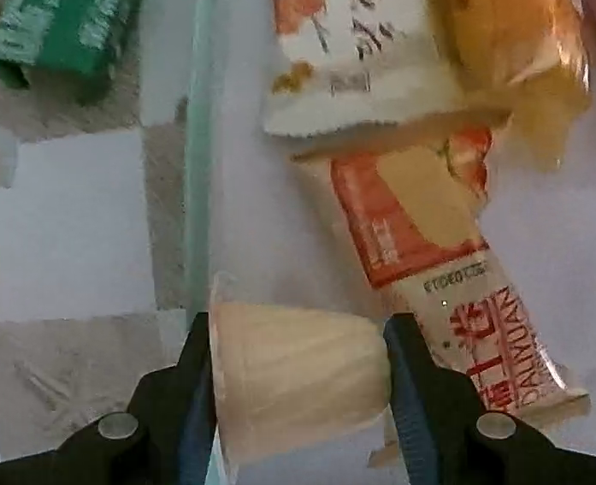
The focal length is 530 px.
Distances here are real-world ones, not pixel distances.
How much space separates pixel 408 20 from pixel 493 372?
0.362ft

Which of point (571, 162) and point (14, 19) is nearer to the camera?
point (14, 19)

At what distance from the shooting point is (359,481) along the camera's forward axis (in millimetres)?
159

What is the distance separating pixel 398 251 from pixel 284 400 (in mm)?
50

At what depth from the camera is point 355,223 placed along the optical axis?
0.139 meters

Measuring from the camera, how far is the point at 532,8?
0.131m

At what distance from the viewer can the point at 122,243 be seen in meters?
0.165

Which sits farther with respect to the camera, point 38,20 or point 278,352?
point 38,20

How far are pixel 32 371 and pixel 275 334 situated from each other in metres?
0.102

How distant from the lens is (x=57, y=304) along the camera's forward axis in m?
0.161

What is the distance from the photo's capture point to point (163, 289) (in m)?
0.164

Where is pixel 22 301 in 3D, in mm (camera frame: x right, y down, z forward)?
(-93, 22, 160)

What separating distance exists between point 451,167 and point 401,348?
0.181 feet

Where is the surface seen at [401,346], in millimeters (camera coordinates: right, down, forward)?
(21, 21, 105)

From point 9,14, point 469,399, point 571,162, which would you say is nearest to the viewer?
point 469,399

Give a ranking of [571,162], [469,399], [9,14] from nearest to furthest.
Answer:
[469,399] → [9,14] → [571,162]

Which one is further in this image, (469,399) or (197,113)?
(197,113)

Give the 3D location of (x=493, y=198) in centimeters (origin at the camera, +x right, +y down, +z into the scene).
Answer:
(6.7, -1.4, 17.0)

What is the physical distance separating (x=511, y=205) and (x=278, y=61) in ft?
0.303

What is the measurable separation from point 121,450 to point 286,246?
99mm

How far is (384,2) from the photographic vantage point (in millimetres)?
156

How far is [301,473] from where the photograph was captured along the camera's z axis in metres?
0.158

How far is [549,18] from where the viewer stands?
0.429 feet
